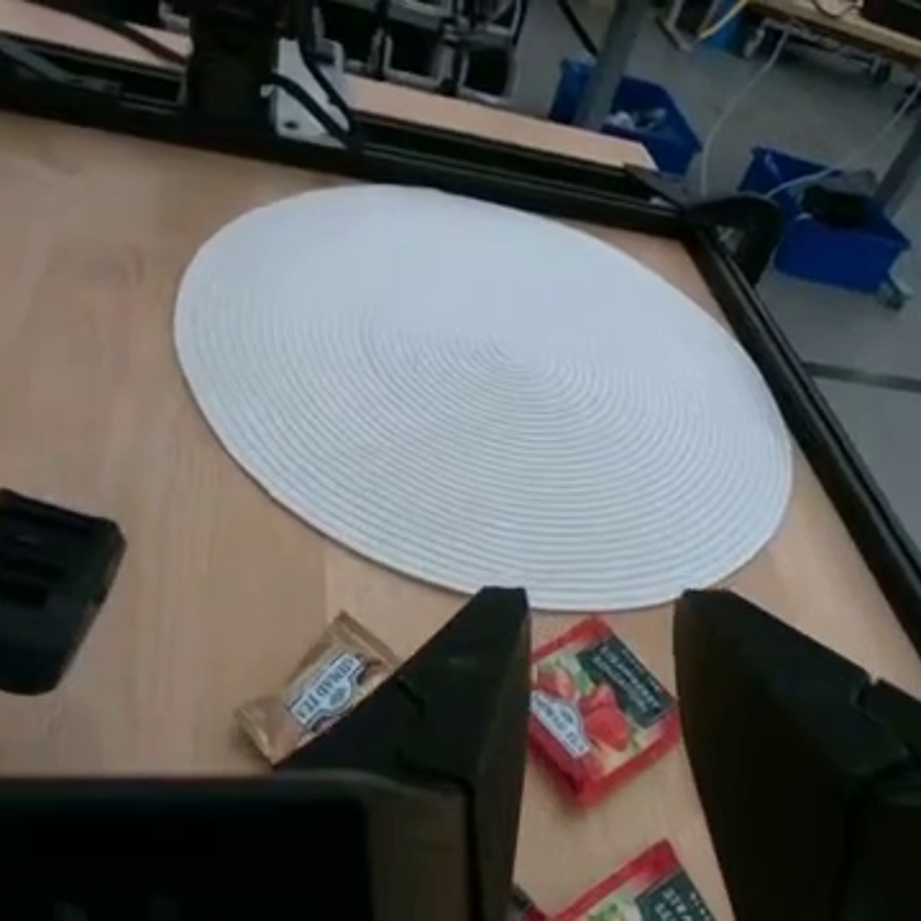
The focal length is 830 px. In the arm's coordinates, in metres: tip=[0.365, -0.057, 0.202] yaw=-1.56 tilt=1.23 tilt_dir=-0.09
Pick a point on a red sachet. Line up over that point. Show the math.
Red sachet: pixel (594, 715)
Spot straight below the gripper: below the image
Offset right in the image ≈ 0.075 m
Offset up in the image ≈ 0.117 m
Image right, in the arm's axes = (cos(yaw), sin(yaw)) = (cos(-1.56), sin(-1.56)) = (0.011, -1.000)
Image up, in the arm's axes = (-sin(yaw), cos(yaw)) = (1.000, 0.011)
Move = offset right × image right + offset up × image up = 0.075 × (0.011, -1.000) + 0.117 × (1.000, 0.011) = (0.118, -0.074) m
Target = tip + move = (0.365, -0.057) + (0.118, -0.074) = (0.483, -0.131) m
Length of the move = √(0.118² + (-0.074)²) = 0.139 m
Lined up before moving (within 0.02 m)? 0.139 ≥ 0.02, so no
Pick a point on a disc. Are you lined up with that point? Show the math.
Disc: pixel (492, 385)
Spot straight below the gripper: below the image
Offset right in the image ≈ 0.025 m
Offset up in the image ≈ 0.317 m
Image right, in the arm's axes = (cos(yaw), sin(yaw)) = (cos(-1.56), sin(-1.56)) = (0.011, -1.000)
Image up, in the arm's axes = (-sin(yaw), cos(yaw)) = (1.000, 0.011)
Move = offset right × image right + offset up × image up = 0.025 × (0.011, -1.000) + 0.317 × (1.000, 0.011) = (0.317, -0.022) m
Target = tip + move = (0.365, -0.057) + (0.317, -0.022) = (0.682, -0.079) m
Length of the move = √(0.317² + (-0.022)²) = 0.318 m
Lined up (within 0.02 m)? 0.318 ≥ 0.02, so no
